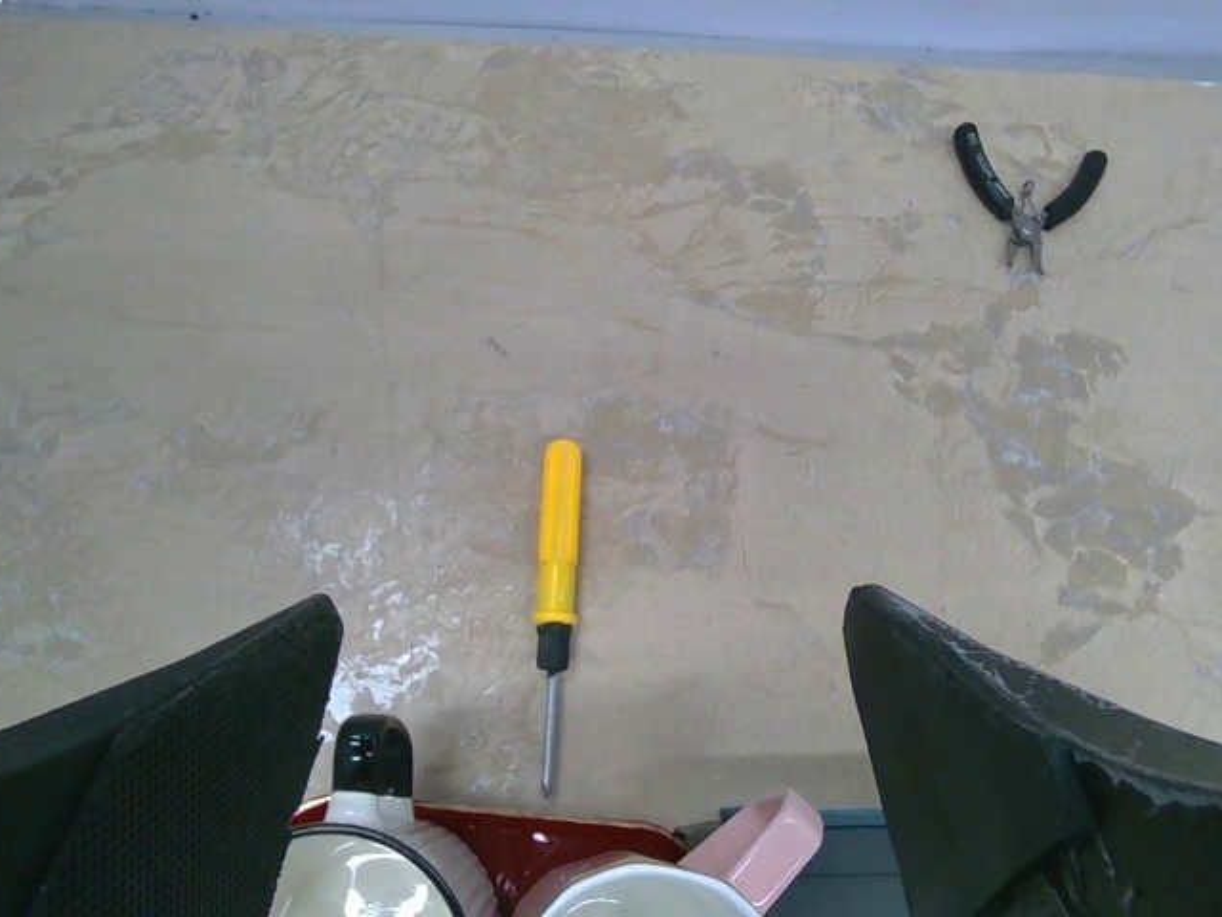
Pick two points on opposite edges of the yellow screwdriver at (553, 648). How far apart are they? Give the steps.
Physical size ~ 14.6 cm
Opposite edges: (547, 797), (563, 440)
Size in the image = sqrt((563 - 547)**2 + (797 - 440)**2) = 357 px
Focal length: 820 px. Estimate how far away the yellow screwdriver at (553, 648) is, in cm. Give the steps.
Distance = focal length * physical size / size in the image = 820 * 14.6 / 357 = 33.5 cm
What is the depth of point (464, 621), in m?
0.35
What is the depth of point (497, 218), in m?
0.41
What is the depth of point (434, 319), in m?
0.39
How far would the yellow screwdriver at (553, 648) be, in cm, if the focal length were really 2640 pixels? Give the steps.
Distance = focal length * physical size / size in the image = 2640 * 14.6 / 357 = 108.0 cm
